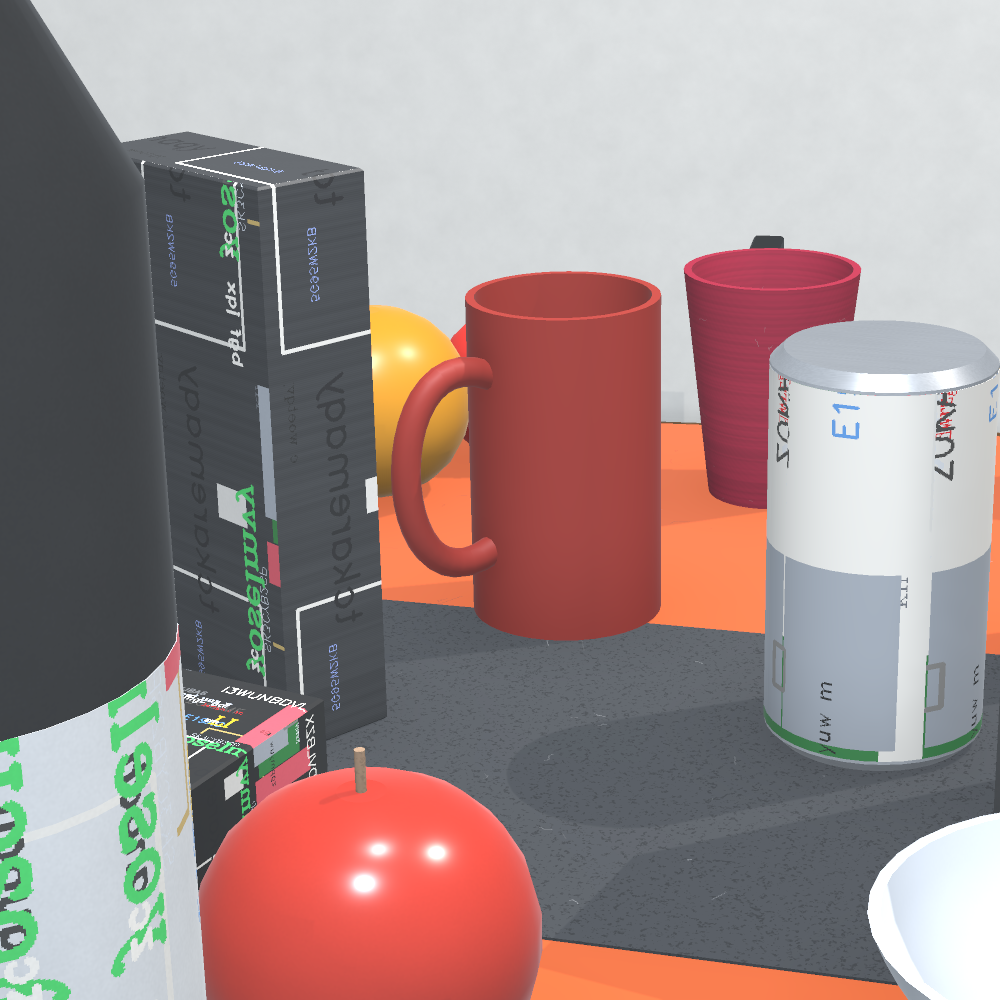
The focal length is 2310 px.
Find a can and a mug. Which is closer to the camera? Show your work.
Can: pixel (878, 541), depth ≈ 65.4 cm
Mug: pixel (551, 455), depth ≈ 75.9 cm
Compare the depths: 65.4 < 75.9
Closer: can
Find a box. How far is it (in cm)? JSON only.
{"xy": [268, 417], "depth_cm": 66.6}
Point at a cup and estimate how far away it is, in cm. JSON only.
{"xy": [746, 346], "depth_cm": 87.4}
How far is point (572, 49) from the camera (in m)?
3.93
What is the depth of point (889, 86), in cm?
385.5
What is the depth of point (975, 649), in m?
0.68
